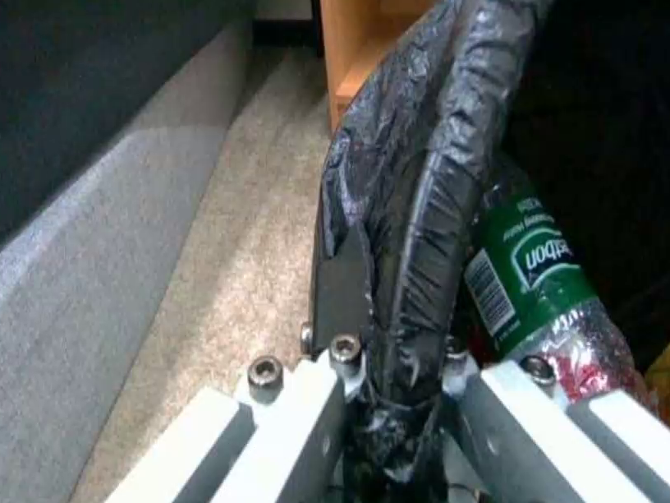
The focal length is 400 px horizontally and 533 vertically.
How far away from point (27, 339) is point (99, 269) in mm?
88

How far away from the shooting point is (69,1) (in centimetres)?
30.8

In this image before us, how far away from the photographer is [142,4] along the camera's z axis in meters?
0.386

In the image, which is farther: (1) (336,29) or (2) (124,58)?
(1) (336,29)

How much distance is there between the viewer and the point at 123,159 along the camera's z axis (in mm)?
415

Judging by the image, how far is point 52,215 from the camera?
334 millimetres

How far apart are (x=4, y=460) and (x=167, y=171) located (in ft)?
0.949

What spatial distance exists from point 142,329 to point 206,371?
90 mm

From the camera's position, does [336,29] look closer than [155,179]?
No

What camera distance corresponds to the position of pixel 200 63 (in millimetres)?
601

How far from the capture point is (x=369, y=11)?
77.7 cm

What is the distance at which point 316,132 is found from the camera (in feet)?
2.389

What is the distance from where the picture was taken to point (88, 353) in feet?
1.231

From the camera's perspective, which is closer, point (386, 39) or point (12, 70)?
point (12, 70)

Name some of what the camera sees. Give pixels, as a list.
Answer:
- black liner (419, 172)

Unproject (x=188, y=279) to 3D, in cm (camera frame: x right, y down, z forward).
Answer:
(-19.4, 2.7, 53.1)

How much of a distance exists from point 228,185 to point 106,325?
0.293 meters

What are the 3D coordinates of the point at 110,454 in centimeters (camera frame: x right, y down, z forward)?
(-22.1, 15.0, 39.2)
